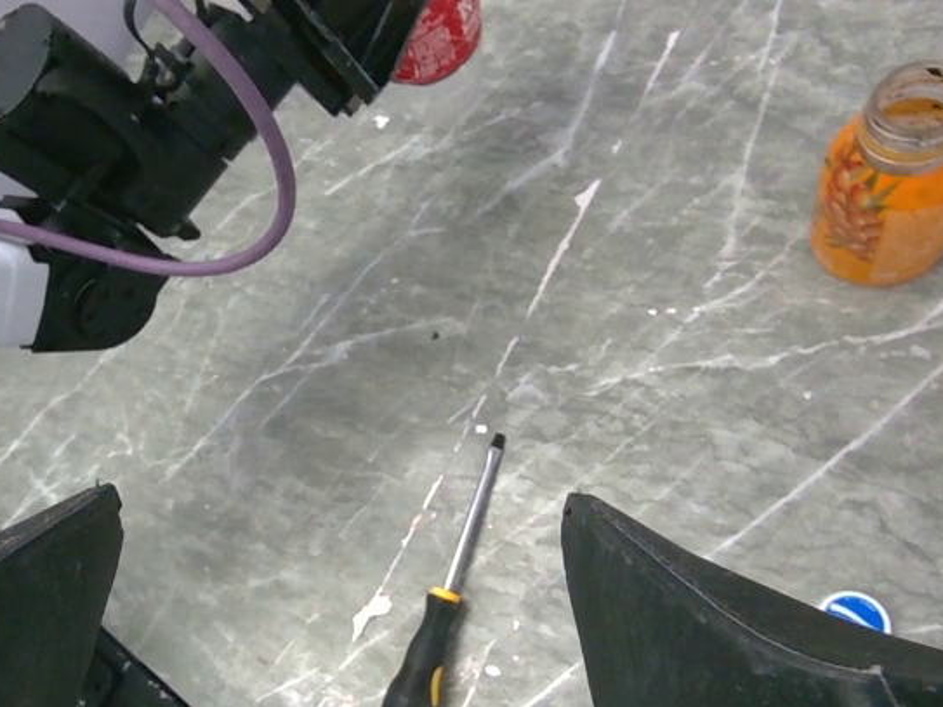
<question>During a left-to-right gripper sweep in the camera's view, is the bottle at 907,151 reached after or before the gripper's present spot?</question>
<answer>after</answer>
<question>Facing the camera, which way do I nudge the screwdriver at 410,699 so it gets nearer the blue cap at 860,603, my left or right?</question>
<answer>left</answer>
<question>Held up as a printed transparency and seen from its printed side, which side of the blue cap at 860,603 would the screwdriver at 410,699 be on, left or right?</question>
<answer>left</answer>
